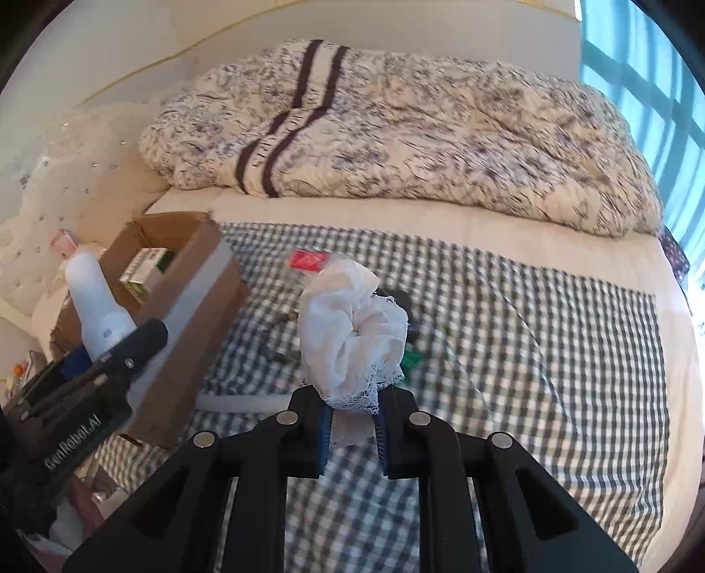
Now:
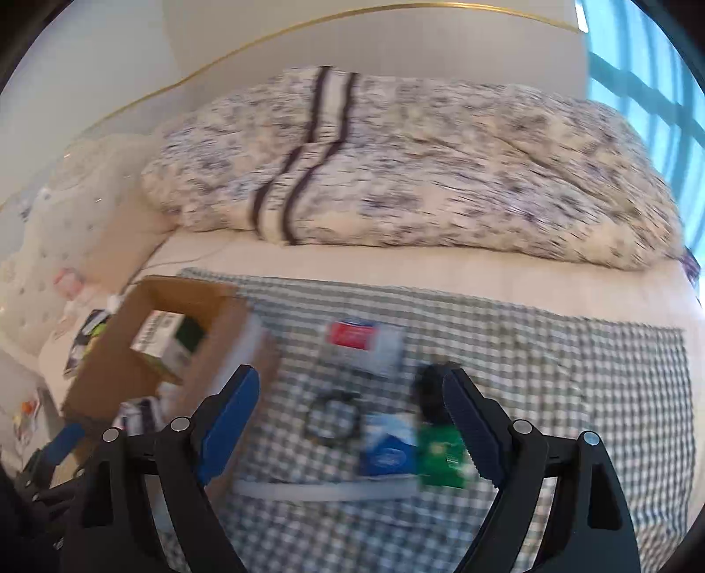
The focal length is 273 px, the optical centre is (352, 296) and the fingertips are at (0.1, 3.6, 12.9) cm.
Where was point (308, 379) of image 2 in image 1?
[270, 304]
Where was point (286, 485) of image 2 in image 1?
[238, 396]
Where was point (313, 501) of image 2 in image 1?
[262, 413]
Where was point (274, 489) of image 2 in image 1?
[228, 400]
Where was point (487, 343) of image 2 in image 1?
[438, 279]
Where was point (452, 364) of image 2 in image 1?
[402, 293]
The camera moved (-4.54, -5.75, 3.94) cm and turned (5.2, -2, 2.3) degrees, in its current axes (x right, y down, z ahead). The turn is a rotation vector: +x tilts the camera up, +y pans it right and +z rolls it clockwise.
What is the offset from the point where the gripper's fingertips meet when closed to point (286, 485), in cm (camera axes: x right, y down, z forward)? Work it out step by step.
Same point in image 1: (238, 396)
Lens distortion: too large to triangulate
Depth ≈ 23.9 cm
Right of the camera ≈ -7.2 cm
Down from the camera ≈ 20.7 cm
Offset = (right, down, depth) - fingertips = (-7.2, 20.7, 23.9) - (0.1, 3.6, 12.9) = (-7.3, 17.1, 11.0) cm
Would closing now pinch that exact spot? no
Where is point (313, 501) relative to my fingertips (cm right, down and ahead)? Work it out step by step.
Same point in image 1: (262, 413)
Lens distortion: too large to triangulate
Depth ≈ 22.8 cm
Right of the camera ≈ -4.2 cm
Down from the camera ≈ 21.9 cm
Offset = (right, down, depth) - fingertips = (-4.2, 21.9, 22.8) - (0.1, 3.6, 12.9) = (-4.3, 18.3, 9.9) cm
Would closing now pinch that exact spot? no
